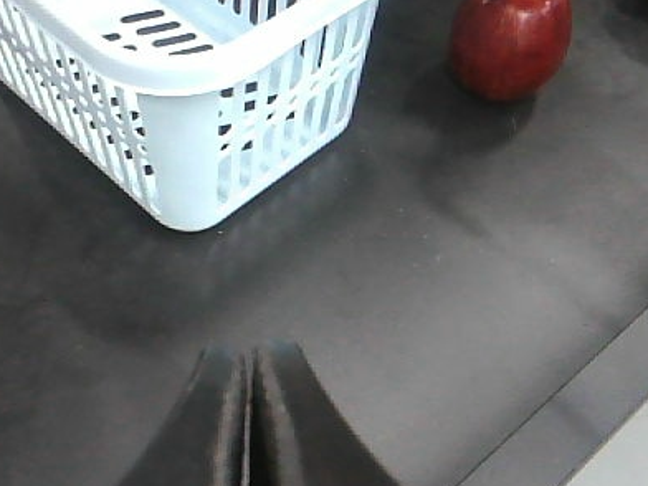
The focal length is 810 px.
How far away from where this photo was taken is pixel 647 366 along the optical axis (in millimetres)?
359

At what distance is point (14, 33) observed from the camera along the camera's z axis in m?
0.43

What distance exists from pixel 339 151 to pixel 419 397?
0.557 feet

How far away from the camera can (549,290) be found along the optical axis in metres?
0.46

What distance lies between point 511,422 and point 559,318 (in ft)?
0.23

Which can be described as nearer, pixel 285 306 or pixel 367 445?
pixel 367 445

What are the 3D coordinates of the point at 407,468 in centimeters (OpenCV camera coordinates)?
(3.8, 10.5, 39.4)

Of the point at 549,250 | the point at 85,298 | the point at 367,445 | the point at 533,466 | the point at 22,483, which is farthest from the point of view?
the point at 549,250

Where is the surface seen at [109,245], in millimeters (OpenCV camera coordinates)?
(-121, 2, 454)

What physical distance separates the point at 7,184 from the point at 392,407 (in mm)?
259

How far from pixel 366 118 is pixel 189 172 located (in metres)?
0.16

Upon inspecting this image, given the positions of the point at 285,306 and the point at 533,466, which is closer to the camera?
the point at 533,466

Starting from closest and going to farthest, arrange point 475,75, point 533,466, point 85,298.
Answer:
1. point 533,466
2. point 85,298
3. point 475,75

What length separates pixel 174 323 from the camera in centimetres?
42.8

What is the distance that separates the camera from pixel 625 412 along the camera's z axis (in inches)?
13.65

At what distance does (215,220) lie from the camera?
0.46 metres

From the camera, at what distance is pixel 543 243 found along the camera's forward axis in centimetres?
48.3

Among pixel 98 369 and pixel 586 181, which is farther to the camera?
pixel 586 181

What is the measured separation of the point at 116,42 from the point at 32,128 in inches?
3.80

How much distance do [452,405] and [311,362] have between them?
72 millimetres

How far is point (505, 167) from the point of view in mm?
517

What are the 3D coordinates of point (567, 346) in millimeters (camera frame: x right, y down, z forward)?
(125, 53, 443)

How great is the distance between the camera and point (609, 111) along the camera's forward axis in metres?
0.56
